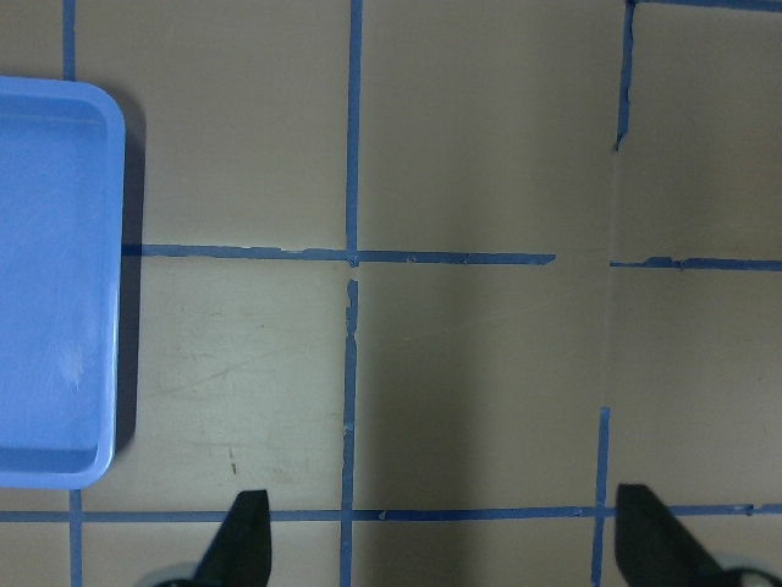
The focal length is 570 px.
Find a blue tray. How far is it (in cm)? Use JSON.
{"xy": [61, 127], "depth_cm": 47.2}
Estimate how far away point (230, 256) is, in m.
0.49
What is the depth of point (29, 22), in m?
0.47
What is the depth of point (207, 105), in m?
0.48
